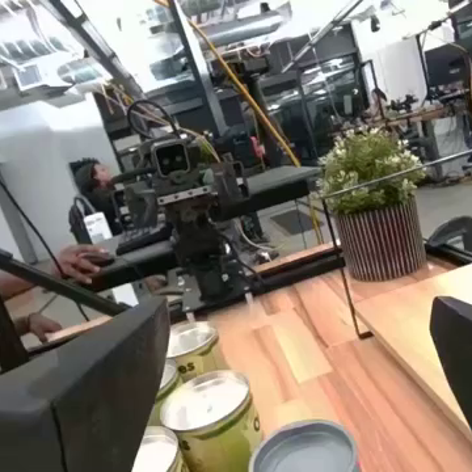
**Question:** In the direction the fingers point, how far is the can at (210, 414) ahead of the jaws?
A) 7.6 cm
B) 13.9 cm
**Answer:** B

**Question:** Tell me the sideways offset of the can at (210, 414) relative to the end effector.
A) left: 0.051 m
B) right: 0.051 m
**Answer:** A

